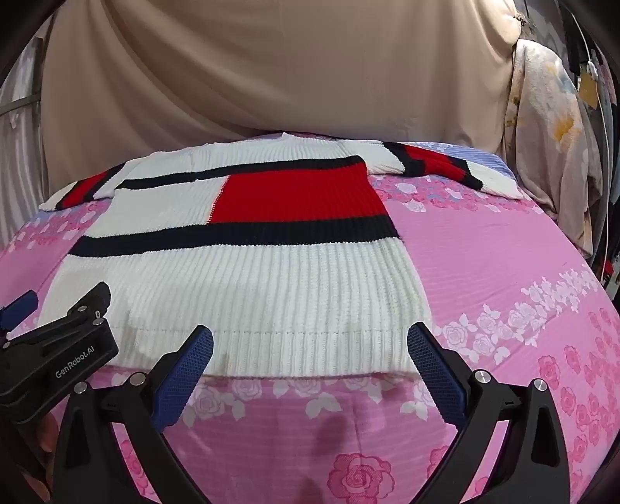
1. Where along the depth axis is the surface at (393,85), counting from the camera?
43.7cm
2. What depth would a depth sensor at the camera report for the surface at (280,337)?
15.5cm
3. Please report the distance between the lens and the surface at (322,214).
26.2cm
4. Okay, how far behind the surface at (216,267) does the surface at (402,98) sit?
25.8cm
5. In this picture, how far from the camera is the surface at (253,343)?
15.1cm
6. Distance of the surface at (402,313) from the lens?
16.0cm
